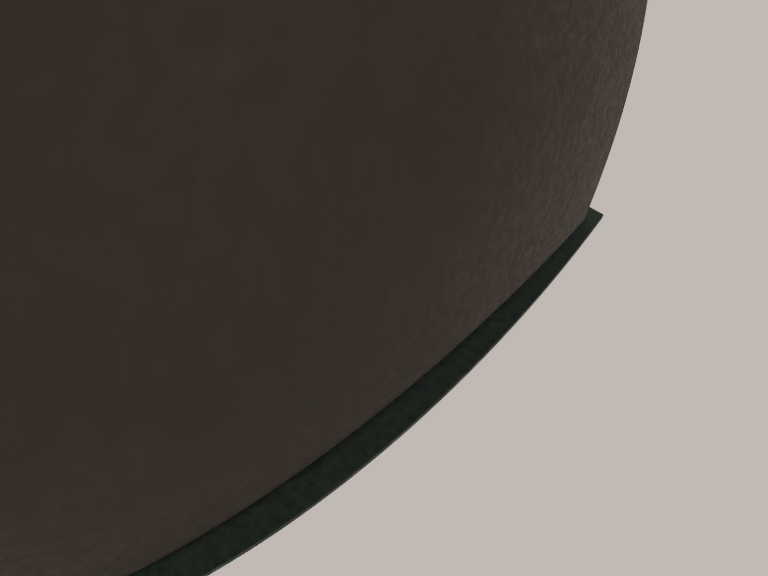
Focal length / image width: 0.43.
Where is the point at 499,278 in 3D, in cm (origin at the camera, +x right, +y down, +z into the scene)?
(62.8, -5.2, 172.7)

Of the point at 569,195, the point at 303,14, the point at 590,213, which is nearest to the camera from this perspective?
the point at 303,14

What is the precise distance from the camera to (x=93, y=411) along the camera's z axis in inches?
16.22

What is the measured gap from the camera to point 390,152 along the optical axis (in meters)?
0.642

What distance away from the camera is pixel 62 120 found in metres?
0.212

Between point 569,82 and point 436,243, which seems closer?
point 436,243

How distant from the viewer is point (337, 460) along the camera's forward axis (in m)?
1.287

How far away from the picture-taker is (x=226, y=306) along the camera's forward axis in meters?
0.554

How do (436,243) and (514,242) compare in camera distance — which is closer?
(436,243)

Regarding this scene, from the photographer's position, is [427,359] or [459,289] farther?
[427,359]

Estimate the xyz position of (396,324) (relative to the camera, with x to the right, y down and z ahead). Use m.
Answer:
(0.042, 0.121, 1.097)

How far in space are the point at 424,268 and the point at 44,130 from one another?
97.7 centimetres

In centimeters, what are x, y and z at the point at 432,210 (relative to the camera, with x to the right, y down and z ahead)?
(13.2, -21.1, 87.6)

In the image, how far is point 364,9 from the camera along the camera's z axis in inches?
15.82

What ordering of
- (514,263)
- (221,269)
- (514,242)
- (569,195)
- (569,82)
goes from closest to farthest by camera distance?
1. (221,269)
2. (569,82)
3. (514,242)
4. (514,263)
5. (569,195)

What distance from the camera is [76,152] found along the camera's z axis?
0.246 m

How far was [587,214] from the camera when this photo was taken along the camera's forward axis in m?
3.409

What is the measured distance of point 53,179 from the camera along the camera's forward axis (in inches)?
9.33

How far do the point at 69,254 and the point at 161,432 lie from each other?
46.0 cm

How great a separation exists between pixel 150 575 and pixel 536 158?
240.3 cm

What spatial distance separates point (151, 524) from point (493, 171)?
1621 millimetres

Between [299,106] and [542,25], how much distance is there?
901mm

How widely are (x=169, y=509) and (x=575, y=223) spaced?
3618 millimetres
